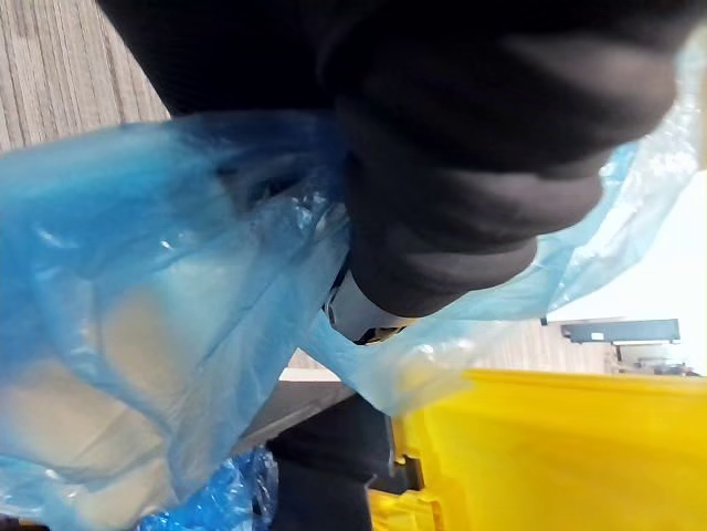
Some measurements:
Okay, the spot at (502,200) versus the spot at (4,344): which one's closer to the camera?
spot at (502,200)

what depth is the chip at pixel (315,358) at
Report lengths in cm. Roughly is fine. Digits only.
can't see any chip

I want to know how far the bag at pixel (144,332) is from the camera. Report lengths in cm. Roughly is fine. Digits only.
13

